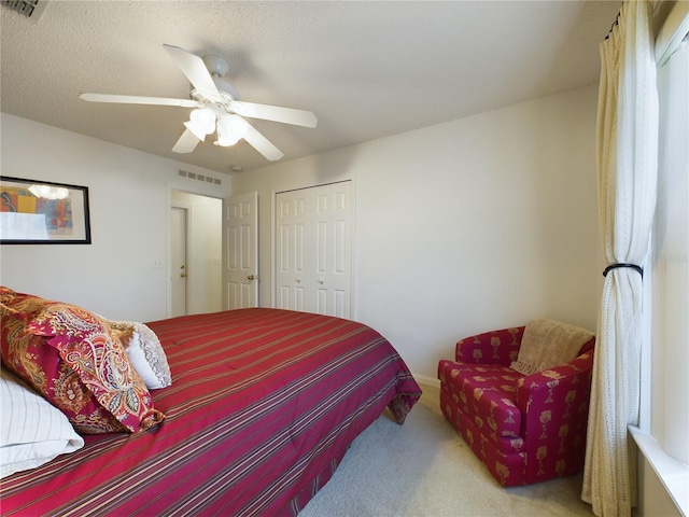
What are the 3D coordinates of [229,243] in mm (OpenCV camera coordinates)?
(-1703, -216, 4230)

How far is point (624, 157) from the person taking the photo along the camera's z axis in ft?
4.10

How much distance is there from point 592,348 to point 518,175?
139 centimetres

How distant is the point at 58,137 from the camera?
8.98 feet

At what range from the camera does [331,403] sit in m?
1.38

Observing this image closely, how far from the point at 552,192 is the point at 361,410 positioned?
2149 mm

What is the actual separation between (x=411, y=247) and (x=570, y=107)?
5.31 feet

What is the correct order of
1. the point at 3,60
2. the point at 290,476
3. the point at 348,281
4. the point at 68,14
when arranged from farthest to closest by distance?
the point at 348,281, the point at 3,60, the point at 68,14, the point at 290,476

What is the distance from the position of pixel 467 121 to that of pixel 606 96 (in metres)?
1.27

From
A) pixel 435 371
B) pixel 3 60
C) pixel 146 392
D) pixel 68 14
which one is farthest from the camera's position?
pixel 435 371

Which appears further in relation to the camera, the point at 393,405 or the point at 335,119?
the point at 335,119

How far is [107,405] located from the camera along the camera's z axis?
2.62 ft

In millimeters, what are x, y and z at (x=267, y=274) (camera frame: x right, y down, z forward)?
(-1066, 216, 3943)

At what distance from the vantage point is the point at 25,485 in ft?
2.13

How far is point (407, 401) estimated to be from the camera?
6.81 ft

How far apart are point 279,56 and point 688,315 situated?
7.62 ft

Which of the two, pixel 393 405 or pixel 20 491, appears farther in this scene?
pixel 393 405

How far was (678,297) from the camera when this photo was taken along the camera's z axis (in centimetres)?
108

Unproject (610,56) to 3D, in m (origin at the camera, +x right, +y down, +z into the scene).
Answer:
(1.29, -0.98, 1.38)

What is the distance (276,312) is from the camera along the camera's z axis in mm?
2482

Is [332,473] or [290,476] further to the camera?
[332,473]

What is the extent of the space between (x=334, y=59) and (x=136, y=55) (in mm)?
1216

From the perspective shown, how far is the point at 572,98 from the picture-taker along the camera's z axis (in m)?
2.14
